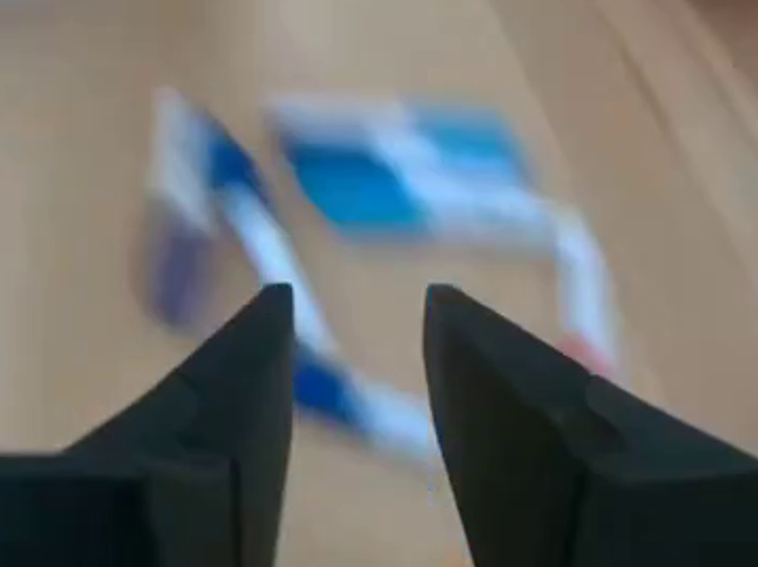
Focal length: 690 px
1. Say whether the arm needs to shift left or right to align with the markers at pixel x=250, y=233.
left
2. Would moving the gripper 20 cm in its pointing direction leave it still before the markers at pixel x=250, y=233?
Nope.
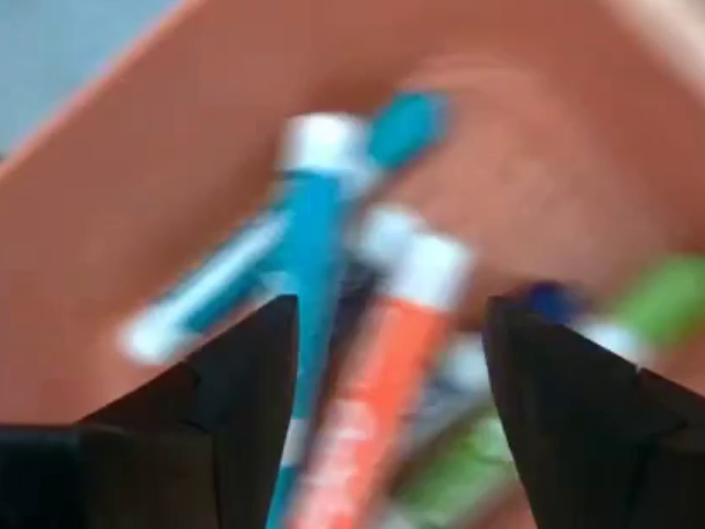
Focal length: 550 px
3. Say whether the arm needs to shift left or right to align with the orange bin at pixel x=101, y=205.
left
4. Would moving the gripper 8 cm in its pointing direction leave it still before the orange bin at pixel x=101, y=205?
Nope.
